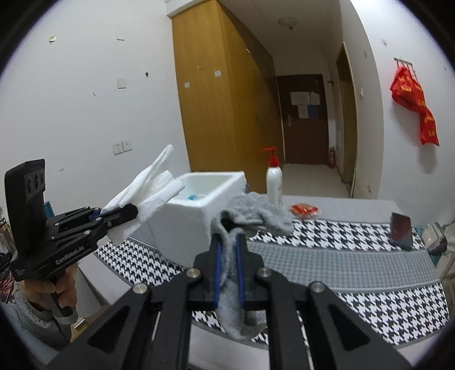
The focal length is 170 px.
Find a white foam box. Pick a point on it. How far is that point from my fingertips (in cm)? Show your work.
Where the fingertips would meet: pixel (229, 241), depth: about 12.9 cm
White foam box: pixel (181, 226), depth: about 29.5 cm
Forward = object depth - fingertip depth = 29.5 - 12.9 = 16.6 cm
Right of the fingertips: about -8.3 cm
Down from the fingertips: about 2.1 cm
Distance = sqrt(forward^2 + right^2 + down^2) = sqrt(16.6^2 + (-8.3)^2 + 2.1^2) = 18.7 cm
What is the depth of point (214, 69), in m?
1.31
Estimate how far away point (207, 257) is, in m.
0.09
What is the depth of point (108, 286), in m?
0.29
